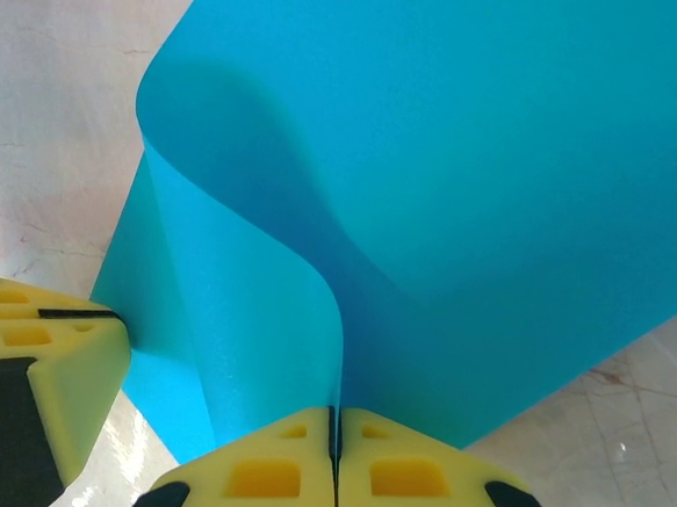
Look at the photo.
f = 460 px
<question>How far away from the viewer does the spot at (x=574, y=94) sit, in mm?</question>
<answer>65 millimetres.</answer>
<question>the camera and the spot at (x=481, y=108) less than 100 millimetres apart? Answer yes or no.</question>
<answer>Yes.</answer>
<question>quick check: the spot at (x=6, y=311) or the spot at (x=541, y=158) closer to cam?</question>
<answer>The spot at (x=541, y=158).</answer>
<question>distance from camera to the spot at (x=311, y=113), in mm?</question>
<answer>85 millimetres.</answer>
